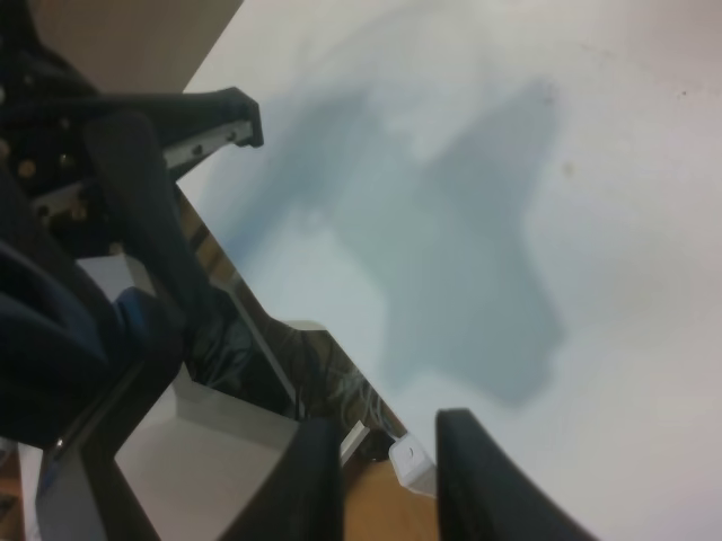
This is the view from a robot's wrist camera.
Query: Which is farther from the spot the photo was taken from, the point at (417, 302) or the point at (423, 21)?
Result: My answer is the point at (423, 21).
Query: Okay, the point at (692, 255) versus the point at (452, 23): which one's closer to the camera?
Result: Closer: the point at (692, 255)
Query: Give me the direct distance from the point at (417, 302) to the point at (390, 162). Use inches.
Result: That's roughly 4.0 inches.
